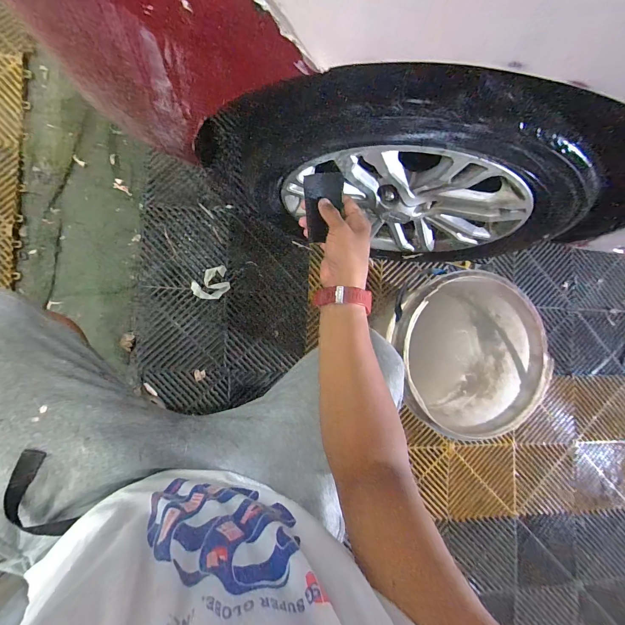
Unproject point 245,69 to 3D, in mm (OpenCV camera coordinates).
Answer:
(-58, -211, 286)

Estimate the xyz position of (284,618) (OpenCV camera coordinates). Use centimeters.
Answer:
(-2.1, 22.8, 24.6)

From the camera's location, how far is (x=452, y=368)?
880mm

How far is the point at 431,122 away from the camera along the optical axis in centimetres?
33.7

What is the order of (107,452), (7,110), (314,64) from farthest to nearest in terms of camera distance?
(7,110) → (107,452) → (314,64)

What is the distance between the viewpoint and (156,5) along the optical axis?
0.26 metres

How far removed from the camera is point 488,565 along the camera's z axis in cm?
90.0

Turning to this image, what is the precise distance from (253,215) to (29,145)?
532 mm

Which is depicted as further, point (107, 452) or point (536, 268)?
point (536, 268)

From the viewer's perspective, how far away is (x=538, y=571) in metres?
0.89

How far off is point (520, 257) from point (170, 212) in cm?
94.3

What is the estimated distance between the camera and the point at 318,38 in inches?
9.55

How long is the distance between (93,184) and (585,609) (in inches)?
64.62

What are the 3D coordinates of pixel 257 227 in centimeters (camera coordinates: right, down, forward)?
(-13.4, -20.9, 80.8)

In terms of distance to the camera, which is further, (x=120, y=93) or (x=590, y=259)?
(x=590, y=259)

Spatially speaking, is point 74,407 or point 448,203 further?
point 448,203

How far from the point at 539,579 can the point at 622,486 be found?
1.249 feet

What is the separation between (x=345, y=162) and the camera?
440 mm

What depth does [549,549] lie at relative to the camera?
89.8 centimetres

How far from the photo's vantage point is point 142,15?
26.7cm

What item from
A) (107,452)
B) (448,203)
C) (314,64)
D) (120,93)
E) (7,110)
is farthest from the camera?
(7,110)

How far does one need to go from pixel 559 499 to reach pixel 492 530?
226 millimetres

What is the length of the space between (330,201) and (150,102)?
0.24 metres
